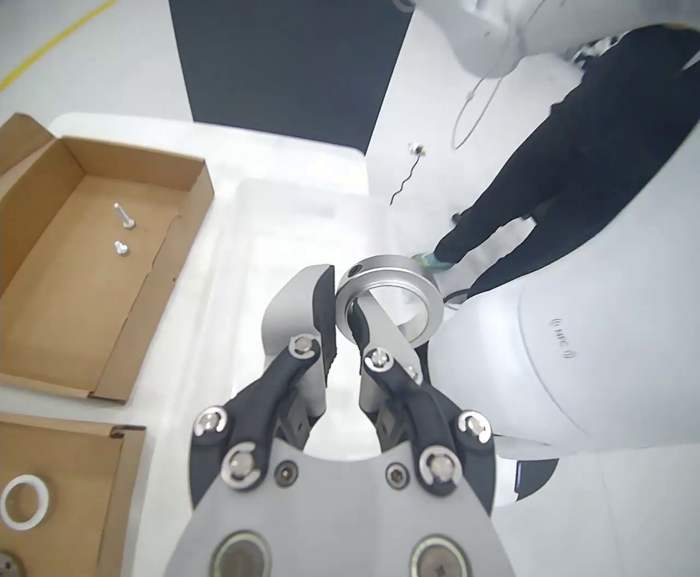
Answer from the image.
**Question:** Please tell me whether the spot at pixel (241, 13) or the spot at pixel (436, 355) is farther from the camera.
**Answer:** The spot at pixel (241, 13)

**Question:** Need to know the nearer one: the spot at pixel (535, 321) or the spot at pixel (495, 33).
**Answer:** The spot at pixel (535, 321)

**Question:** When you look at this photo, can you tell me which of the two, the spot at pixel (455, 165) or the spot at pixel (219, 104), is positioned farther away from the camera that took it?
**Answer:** The spot at pixel (455, 165)

